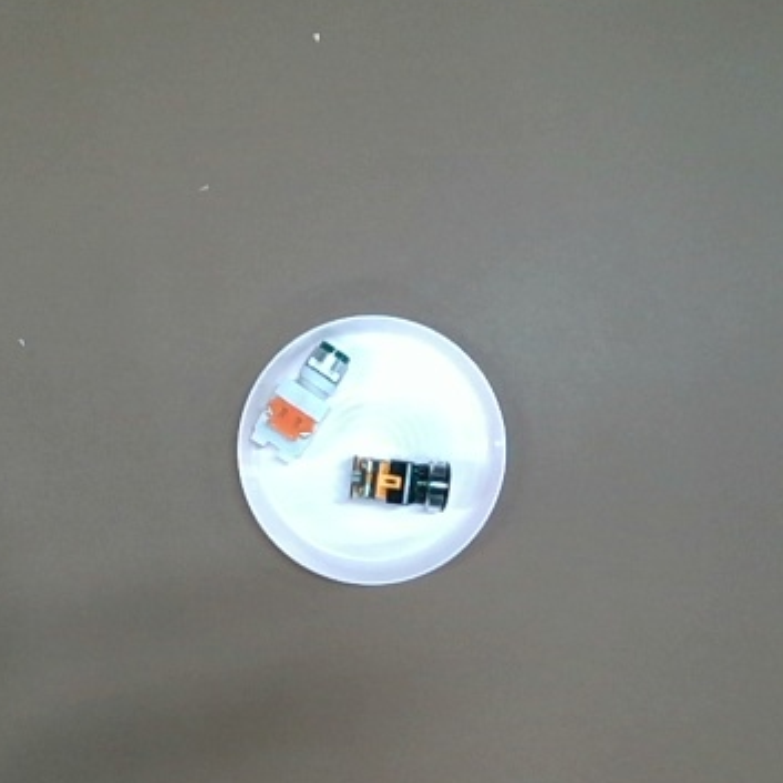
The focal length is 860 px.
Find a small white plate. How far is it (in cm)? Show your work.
Location: (387, 553)
Edge pixels: (236, 450), (506, 450)
Size in the image = 506 - 236 = 270 px
Actual size ≈ 18.7 cm
Depth = focal length · actual size / size in the image = 860 · 18.7 / 270 = 59.6 cm
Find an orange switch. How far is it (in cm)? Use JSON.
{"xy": [398, 482], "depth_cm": 57.9}
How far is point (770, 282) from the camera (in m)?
0.598
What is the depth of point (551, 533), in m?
0.611
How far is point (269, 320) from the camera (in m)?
0.601
